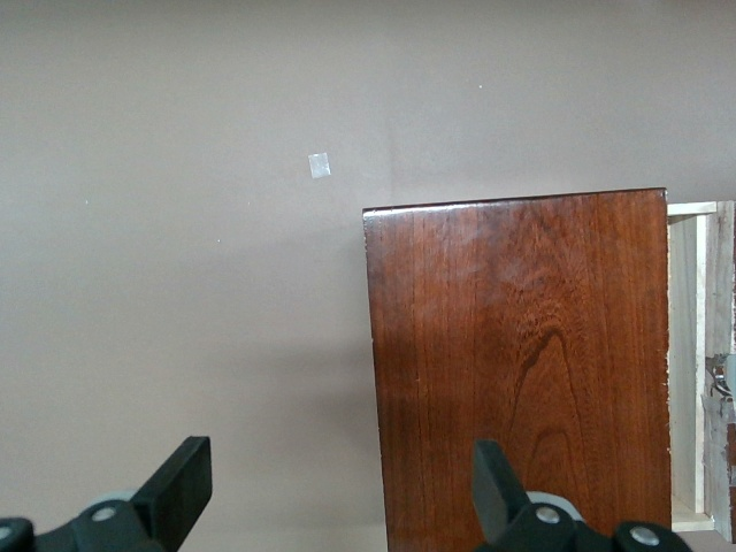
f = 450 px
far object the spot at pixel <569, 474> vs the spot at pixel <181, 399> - the spot at pixel <181, 399>
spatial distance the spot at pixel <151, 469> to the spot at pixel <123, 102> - 497 millimeters
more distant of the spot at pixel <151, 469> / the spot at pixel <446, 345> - the spot at pixel <151, 469>
